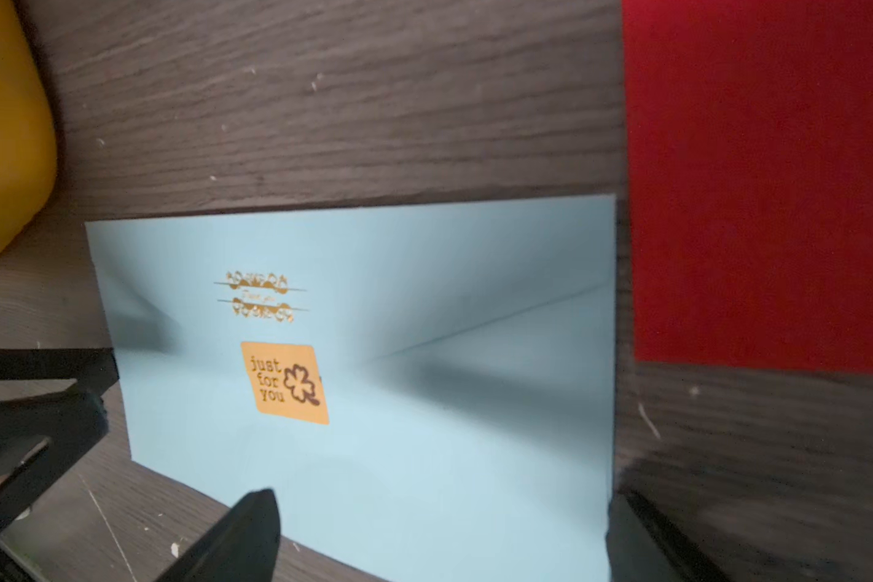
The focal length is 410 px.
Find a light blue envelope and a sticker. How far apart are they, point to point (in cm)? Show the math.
Light blue envelope: pixel (448, 305), depth ≈ 10.5 cm
Sticker: pixel (281, 366), depth ≈ 14.1 cm
Difference in the image plane ≈ 6.2 cm
Depth difference = 14.1 - 10.5 = 3.6 cm
Total distance = √(difference in the image plane² + depth difference²) = √(6.2² + 3.6²) = 7.2 cm
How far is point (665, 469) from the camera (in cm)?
8.8
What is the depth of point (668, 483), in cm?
8.8
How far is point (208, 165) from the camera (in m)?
0.136
